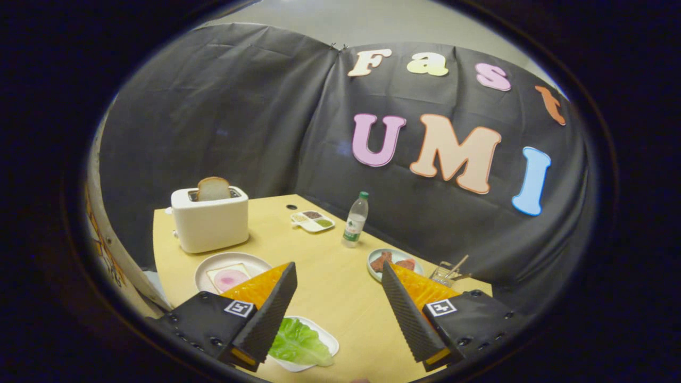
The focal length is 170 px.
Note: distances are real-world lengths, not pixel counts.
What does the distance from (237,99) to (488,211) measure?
1351 mm

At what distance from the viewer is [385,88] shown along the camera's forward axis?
71.4 centimetres

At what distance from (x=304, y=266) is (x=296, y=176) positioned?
2.505 feet

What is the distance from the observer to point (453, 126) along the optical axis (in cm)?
56.8

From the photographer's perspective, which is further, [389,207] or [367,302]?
[389,207]

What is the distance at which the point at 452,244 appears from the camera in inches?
24.41

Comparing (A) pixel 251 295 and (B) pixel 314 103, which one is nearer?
(A) pixel 251 295

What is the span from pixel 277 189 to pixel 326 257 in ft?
2.276

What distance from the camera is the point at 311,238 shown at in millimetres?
610

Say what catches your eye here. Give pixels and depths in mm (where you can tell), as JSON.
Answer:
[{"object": "white tray", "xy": [331, 340]}, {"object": "leafy greens", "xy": [299, 343]}, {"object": "white toaster", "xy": [210, 219], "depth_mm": 331}, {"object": "white plate", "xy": [206, 265], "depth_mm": 279}, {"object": "water bottle", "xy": [354, 220]}, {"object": "small divided dish", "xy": [312, 220], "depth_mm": 720}]

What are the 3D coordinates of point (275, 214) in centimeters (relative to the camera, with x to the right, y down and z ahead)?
(-31.4, 8.0, 73.1)

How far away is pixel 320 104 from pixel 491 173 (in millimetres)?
1024

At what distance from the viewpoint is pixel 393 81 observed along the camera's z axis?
0.681 metres

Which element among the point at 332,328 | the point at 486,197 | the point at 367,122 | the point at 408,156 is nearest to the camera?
the point at 332,328

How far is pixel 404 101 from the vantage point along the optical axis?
67.5cm

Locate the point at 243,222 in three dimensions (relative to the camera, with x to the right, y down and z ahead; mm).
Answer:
(-285, 76, 426)

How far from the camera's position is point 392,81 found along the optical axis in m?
0.686

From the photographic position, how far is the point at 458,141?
56.7 cm
